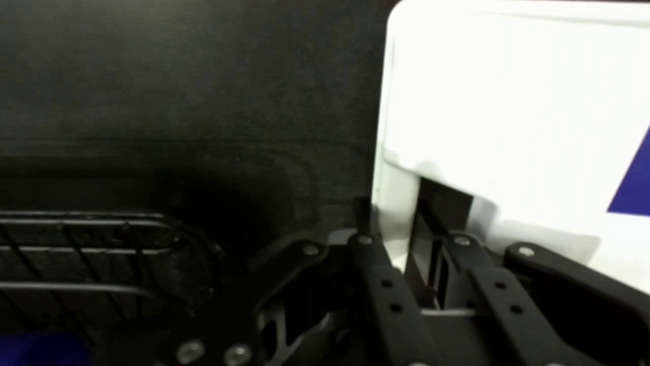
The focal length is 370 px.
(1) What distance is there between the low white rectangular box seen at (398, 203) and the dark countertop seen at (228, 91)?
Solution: 91 mm
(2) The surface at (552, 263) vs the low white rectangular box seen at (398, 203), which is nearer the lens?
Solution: the surface at (552, 263)
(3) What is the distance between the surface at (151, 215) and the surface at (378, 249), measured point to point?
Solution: 95 mm
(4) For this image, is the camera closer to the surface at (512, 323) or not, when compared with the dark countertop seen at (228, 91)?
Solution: yes
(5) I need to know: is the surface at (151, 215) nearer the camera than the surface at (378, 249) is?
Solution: no
